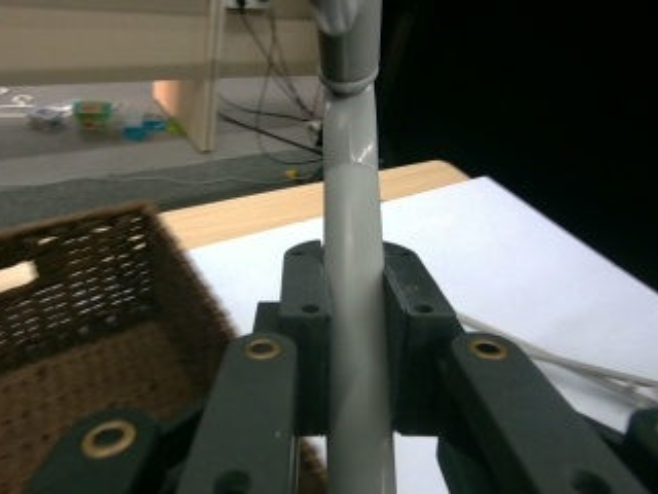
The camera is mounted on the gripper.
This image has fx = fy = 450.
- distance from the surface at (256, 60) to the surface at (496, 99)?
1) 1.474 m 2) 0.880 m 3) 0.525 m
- 2
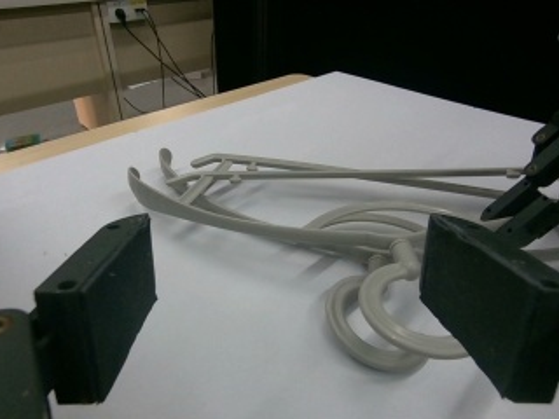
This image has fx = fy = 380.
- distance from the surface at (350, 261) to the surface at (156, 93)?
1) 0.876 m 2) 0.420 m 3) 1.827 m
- 3
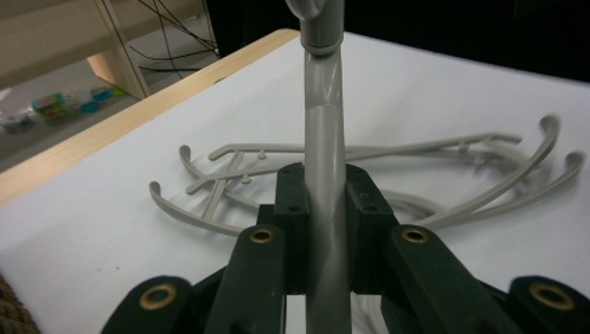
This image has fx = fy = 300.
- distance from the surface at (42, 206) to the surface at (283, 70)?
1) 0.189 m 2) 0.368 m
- 2
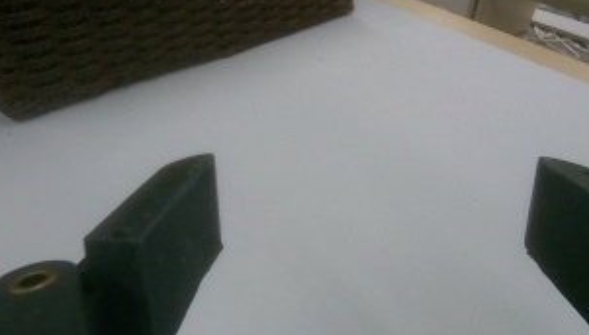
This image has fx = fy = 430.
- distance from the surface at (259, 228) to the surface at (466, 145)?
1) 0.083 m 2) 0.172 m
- 2
